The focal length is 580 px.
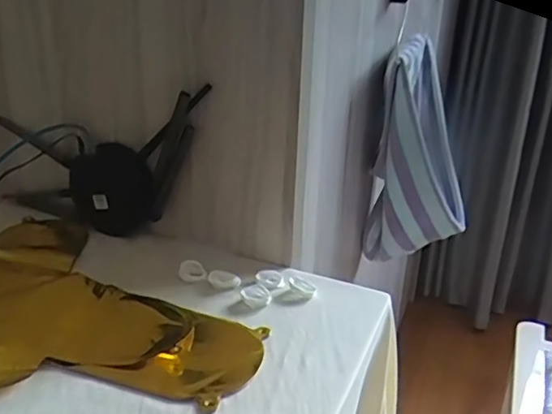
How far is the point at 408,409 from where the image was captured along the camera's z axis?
168.8 centimetres

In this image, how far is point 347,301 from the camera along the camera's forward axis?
2.068ft

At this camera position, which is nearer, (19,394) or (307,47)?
(19,394)

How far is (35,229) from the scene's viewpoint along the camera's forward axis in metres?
0.791

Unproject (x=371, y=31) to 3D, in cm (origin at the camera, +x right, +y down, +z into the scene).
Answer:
(13.7, -25.2, 83.9)

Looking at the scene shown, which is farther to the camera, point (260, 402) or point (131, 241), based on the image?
point (131, 241)

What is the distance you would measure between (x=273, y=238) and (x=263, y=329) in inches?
5.58

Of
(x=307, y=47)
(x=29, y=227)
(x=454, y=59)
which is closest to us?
(x=307, y=47)

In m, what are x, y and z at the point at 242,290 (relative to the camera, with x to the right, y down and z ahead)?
(-0.036, 0.090, 0.633)

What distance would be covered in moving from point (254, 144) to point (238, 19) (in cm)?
13.4

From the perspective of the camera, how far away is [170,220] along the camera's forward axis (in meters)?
0.730

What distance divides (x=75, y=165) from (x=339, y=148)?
13.71 inches

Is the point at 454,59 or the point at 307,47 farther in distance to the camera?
the point at 454,59

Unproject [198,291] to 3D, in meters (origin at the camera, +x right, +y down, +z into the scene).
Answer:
(-0.084, 0.092, 0.638)

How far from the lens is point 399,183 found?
93.6cm

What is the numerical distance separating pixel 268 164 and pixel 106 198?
22.0cm

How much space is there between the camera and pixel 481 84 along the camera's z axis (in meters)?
1.437

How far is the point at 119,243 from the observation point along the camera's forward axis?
73.6cm

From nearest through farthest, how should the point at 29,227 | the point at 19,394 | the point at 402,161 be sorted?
the point at 19,394
the point at 29,227
the point at 402,161

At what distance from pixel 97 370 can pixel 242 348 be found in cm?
12.9

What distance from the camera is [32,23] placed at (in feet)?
2.357

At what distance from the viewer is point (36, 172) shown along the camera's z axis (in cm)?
80.1

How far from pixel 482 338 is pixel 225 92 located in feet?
4.682
